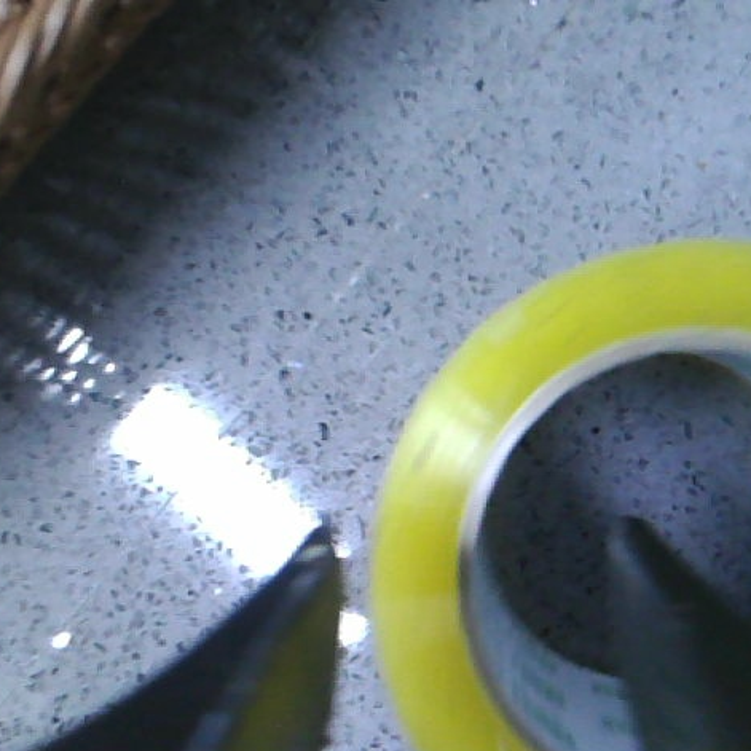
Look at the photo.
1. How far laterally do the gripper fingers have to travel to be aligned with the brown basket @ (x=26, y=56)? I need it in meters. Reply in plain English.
Maybe 0.075 m left.
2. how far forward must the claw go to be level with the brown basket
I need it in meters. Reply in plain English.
Looks like 0.046 m.
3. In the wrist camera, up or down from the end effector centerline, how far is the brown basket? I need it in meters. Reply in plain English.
Estimate: 0.073 m up.
